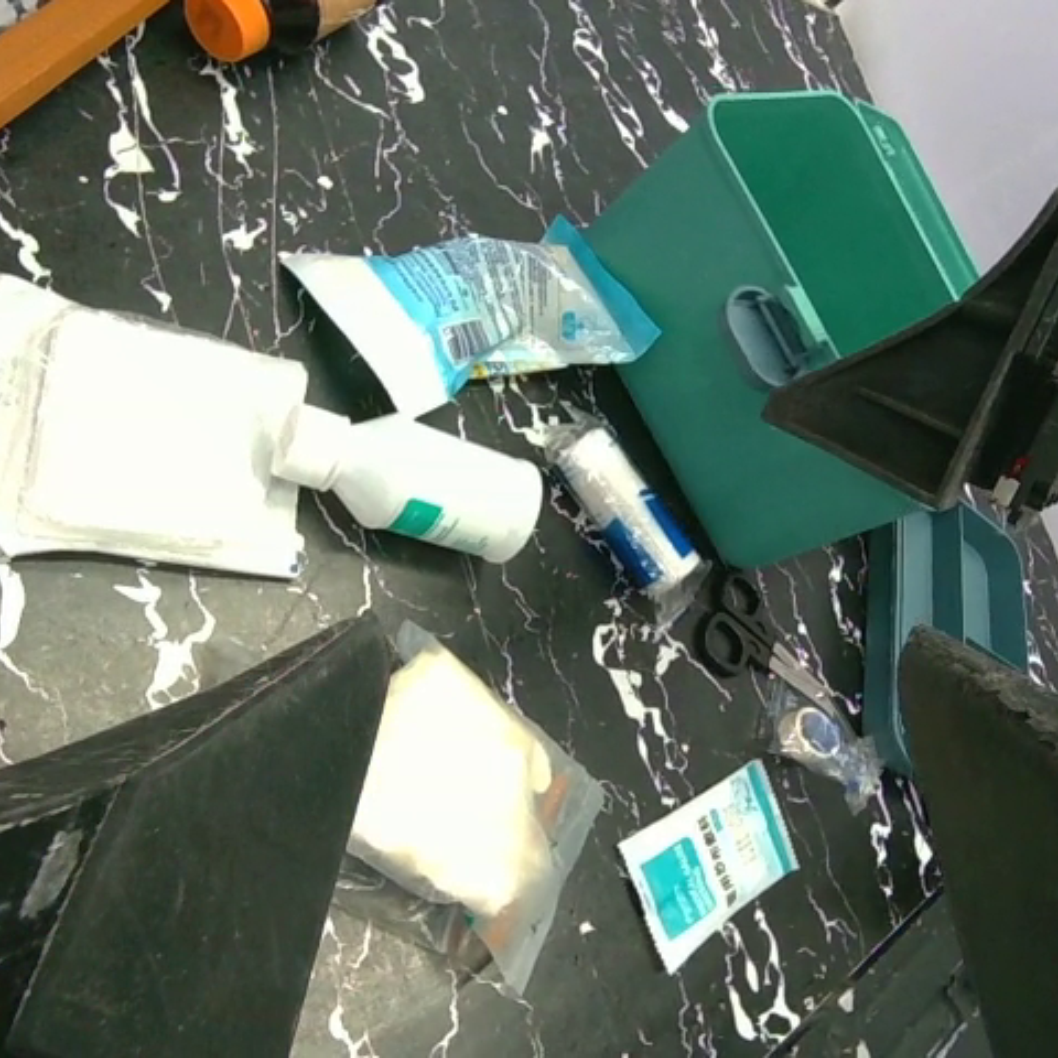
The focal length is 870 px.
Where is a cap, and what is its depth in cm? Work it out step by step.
Location: (314, 439)
Opposite edges: (298, 483), (323, 410)
Apparent size = √((323 − 298)² + (483 − 410)²) = 77 px
Physical size ≈ 2.8 cm
Depth = focal length × physical size / apparent size = 870 × 2.8 / 77 = 31.6 cm
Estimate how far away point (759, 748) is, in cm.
45.6
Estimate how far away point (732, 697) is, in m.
0.46
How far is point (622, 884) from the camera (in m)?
0.38
